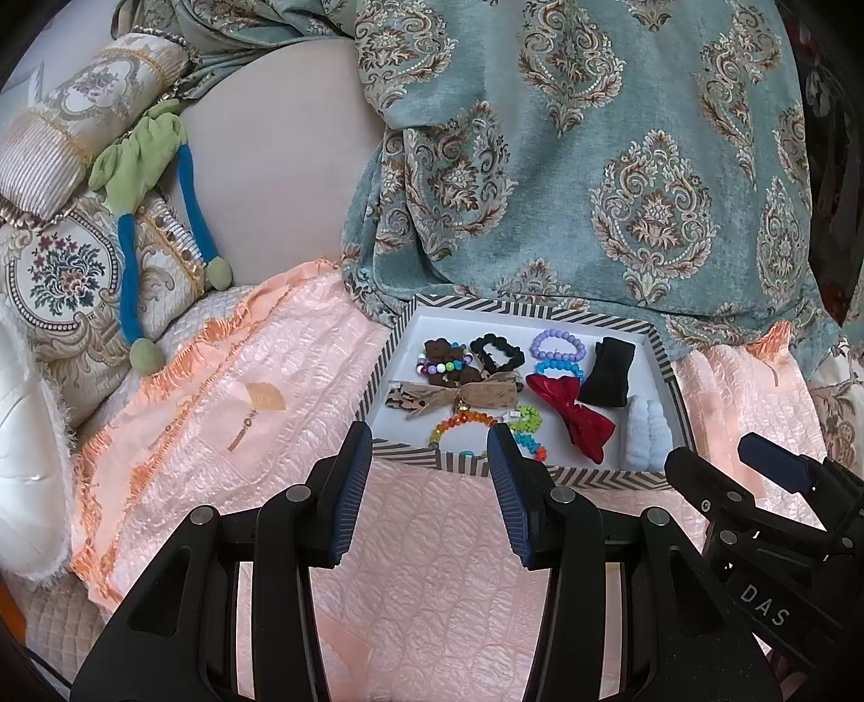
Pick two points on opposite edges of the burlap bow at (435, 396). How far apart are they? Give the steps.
Real size ≈ 13.4 cm
Edge pixels: (386, 401), (516, 389)
Apparent size = sqrt((516 - 386)^2 + (401 - 389)^2) = 131 px
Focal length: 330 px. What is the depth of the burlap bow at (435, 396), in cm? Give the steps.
Depth = focal length * real size / apparent size = 330 * 13.4 / 131 = 33.8 cm
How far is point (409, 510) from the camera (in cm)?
25.5
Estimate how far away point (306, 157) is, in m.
0.491
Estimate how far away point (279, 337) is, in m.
0.434
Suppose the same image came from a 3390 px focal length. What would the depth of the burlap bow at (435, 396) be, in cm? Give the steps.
Depth = focal length * real size / apparent size = 3390 * 13.4 / 131 = 346.8 cm
